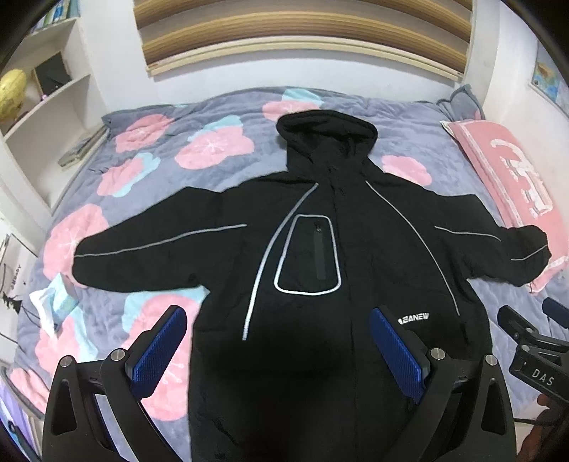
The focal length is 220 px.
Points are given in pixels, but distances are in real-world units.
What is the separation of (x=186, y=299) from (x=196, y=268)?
6.0 cm

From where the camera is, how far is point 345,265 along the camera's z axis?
1.227ft

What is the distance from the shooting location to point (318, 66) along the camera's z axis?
2.082 feet

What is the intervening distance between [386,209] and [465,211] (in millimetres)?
244

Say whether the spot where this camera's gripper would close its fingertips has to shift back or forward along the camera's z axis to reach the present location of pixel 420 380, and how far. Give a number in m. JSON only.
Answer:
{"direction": "back", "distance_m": 0.075}

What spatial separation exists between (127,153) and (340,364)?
911 mm

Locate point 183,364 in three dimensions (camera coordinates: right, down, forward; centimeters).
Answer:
(-15.5, 19.6, 29.4)

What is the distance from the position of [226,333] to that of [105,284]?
304mm

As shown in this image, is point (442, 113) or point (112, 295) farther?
point (442, 113)

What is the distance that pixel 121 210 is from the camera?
49.4 cm

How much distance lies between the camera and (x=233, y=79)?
27.00 inches

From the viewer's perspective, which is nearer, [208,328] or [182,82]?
[208,328]

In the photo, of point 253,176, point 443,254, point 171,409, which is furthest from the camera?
point 253,176

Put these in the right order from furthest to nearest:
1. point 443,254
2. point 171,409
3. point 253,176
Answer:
1. point 253,176
2. point 443,254
3. point 171,409

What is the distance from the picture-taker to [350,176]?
47.5cm

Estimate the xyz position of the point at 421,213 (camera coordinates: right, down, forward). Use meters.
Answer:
(0.324, -0.068, 0.422)

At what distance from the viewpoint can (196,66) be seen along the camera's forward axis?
0.614 meters

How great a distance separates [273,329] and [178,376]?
180mm

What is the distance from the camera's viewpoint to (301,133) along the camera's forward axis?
1.727 feet

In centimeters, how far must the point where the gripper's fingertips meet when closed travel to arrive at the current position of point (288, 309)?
22.1

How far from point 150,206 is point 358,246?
482mm

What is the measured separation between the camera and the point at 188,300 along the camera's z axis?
1.166 feet

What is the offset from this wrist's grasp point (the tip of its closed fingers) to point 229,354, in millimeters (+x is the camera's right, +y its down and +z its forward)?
(-76, 135, 169)

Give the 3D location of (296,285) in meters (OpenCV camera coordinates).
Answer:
(0.028, 0.070, 0.361)

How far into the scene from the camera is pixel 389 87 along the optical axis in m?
0.669

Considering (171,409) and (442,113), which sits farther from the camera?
(442,113)

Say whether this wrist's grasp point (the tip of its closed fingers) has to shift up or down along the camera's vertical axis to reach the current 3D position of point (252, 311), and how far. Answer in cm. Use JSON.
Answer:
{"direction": "down", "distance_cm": 7.5}
